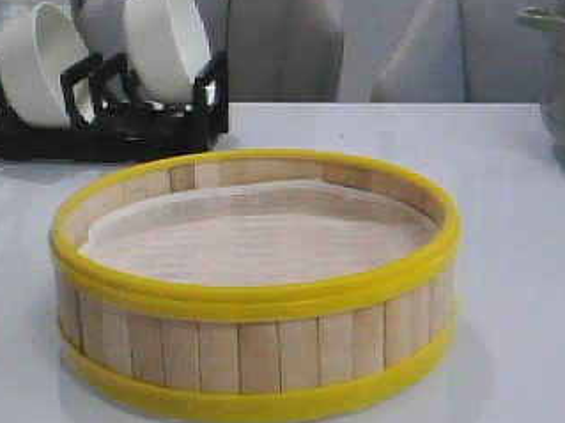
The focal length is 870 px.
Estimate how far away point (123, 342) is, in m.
0.402
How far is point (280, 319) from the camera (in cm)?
38.3
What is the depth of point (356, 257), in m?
0.508
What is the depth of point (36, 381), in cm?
44.4
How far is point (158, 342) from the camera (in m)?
0.393
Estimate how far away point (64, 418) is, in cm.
41.4
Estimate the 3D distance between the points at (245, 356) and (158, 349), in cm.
4.0
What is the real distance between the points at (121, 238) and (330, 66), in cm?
96.6
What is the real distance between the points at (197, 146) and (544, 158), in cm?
30.9
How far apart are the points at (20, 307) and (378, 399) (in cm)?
23.4
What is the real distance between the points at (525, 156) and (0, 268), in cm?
45.8
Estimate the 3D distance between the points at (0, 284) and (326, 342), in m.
0.258
